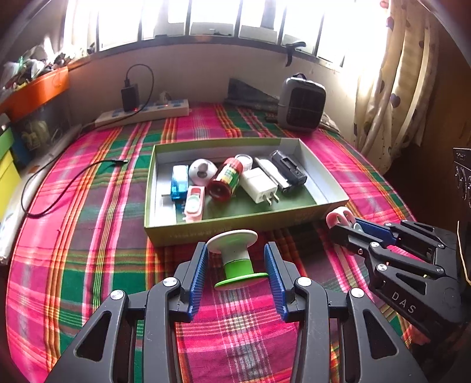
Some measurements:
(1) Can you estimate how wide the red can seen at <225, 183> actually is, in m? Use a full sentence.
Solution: To grasp the red can seen at <225, 183>, the gripper must open about 0.027 m.
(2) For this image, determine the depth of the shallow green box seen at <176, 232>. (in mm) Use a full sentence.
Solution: The distance from the camera to the shallow green box seen at <176, 232> is 159 mm.
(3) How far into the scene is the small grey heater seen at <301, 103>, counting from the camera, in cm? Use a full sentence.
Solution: From where the picture was taken, the small grey heater seen at <301, 103> is about 36.0 cm away.
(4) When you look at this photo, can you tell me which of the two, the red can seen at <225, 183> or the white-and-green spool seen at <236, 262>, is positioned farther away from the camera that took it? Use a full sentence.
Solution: Of the red can seen at <225, 183> and the white-and-green spool seen at <236, 262>, the one farther from the camera is the red can.
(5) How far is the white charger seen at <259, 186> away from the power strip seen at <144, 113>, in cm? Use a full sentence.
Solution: The distance of the white charger seen at <259, 186> from the power strip seen at <144, 113> is about 35.4 cm.
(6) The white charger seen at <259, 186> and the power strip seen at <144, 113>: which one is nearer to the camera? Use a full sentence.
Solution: Measured from the camera, the closer of the white charger seen at <259, 186> and the power strip seen at <144, 113> is the white charger.
